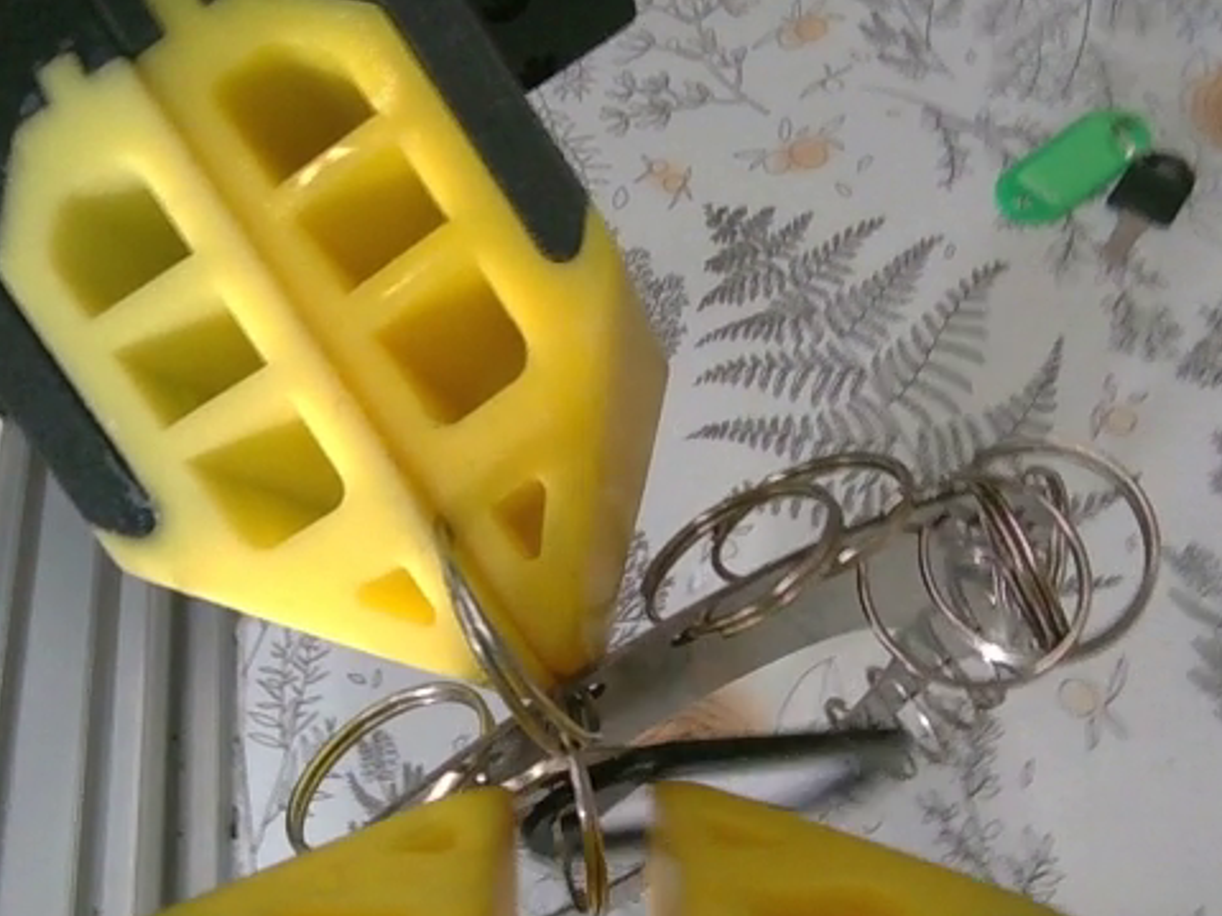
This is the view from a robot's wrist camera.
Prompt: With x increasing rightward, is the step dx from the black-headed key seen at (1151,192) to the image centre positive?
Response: no

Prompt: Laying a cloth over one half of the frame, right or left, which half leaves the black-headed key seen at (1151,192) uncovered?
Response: left

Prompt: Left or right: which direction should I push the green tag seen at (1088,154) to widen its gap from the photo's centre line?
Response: right

